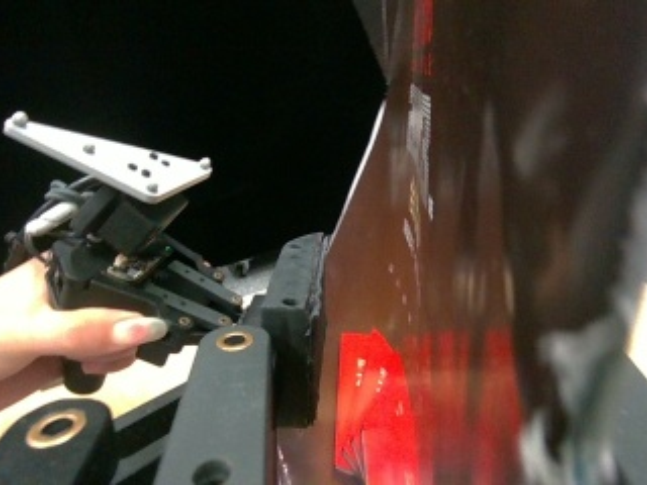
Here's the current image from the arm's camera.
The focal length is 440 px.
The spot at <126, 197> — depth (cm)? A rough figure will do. approximately 23 centimeters
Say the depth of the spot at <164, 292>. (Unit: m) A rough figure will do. approximately 0.25 meters
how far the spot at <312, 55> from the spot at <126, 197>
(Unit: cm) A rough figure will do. approximately 124 centimeters
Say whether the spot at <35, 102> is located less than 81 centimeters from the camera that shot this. no
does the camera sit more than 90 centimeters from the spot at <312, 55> yes
